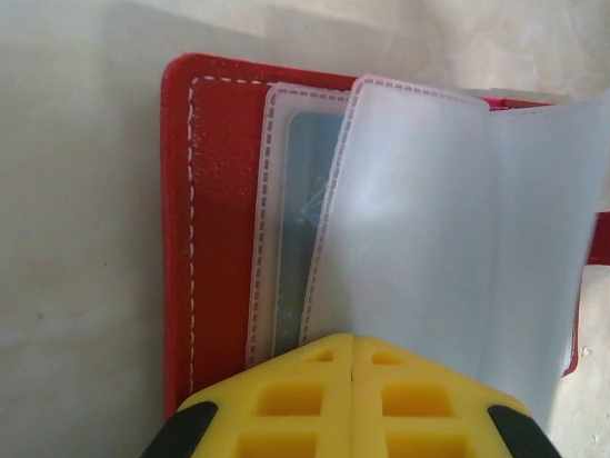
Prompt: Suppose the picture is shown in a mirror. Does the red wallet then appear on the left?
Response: No.

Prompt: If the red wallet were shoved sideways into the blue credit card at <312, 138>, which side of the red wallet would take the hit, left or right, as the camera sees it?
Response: Right.

